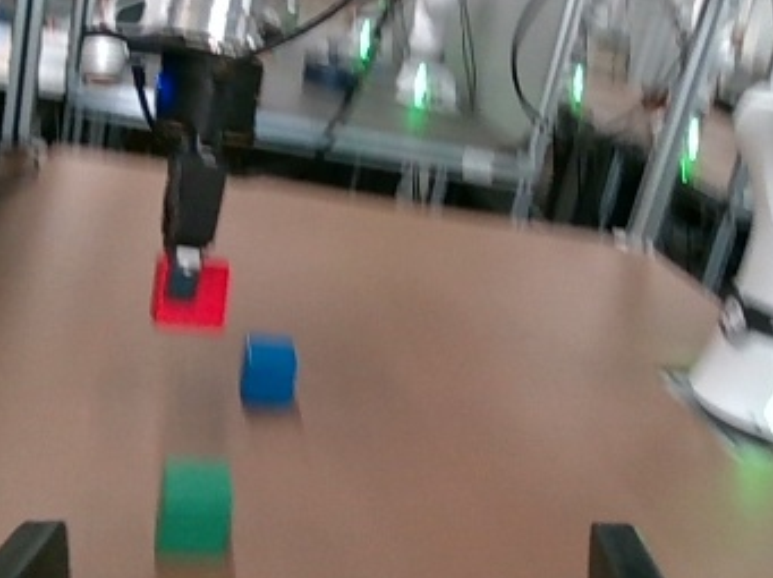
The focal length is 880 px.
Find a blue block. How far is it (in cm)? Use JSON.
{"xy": [268, 379], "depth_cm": 86.0}
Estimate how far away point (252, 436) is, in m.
0.81
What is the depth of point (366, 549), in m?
0.69
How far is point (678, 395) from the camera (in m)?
1.09
